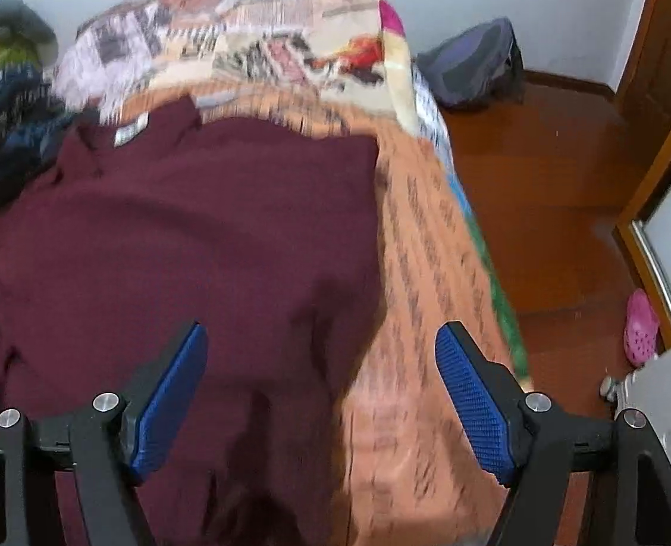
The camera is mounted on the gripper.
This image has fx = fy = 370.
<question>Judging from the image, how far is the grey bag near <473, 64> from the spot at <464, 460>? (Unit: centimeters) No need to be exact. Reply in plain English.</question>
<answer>The 3D distance between the grey bag near <473, 64> and the spot at <464, 460> comes to 143 cm.</answer>
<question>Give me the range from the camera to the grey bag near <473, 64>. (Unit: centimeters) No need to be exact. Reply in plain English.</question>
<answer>The range from the camera to the grey bag near <473, 64> is 118 cm.</answer>
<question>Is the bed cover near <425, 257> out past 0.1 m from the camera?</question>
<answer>yes</answer>
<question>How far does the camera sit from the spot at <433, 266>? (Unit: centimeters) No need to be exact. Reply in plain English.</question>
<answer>In camera coordinates, the spot at <433, 266> has a depth of 27 cm.</answer>
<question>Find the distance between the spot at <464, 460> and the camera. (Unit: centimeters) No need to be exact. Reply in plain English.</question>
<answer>The distance between the lens and the spot at <464, 460> is 18 cm.</answer>
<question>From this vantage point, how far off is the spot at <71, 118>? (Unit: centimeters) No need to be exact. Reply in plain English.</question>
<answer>Looking through the camera, the spot at <71, 118> is about 44 cm away.</answer>
